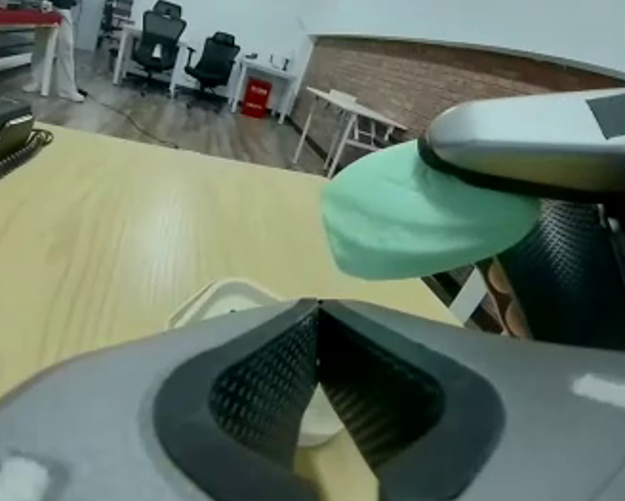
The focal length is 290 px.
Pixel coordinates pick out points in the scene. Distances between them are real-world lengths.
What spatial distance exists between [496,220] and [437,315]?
0.712 feet

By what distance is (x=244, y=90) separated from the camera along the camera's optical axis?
3.61 metres

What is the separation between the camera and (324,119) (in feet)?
10.54

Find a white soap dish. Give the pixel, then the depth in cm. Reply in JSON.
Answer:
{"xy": [227, 301], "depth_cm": 20.6}

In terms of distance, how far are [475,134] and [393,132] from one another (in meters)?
2.34

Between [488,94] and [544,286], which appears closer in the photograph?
[544,286]

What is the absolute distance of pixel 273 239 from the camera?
0.970 ft

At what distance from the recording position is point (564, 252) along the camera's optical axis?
0.10 meters

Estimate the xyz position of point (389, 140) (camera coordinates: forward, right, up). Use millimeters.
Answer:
(2143, 632, 865)

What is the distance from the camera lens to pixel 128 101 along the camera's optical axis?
8.005ft

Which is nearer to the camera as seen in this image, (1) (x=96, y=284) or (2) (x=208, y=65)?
(1) (x=96, y=284)

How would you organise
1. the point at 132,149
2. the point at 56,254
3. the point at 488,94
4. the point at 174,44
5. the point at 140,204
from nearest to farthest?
the point at 56,254, the point at 140,204, the point at 132,149, the point at 488,94, the point at 174,44

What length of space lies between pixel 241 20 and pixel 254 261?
444.8cm

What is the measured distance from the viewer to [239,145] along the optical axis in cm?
259.9

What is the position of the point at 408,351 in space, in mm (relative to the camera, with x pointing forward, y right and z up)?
(82, 27, -29)

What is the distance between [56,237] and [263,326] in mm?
199

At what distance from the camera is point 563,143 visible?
6.3 centimetres

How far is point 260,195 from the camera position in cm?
36.0
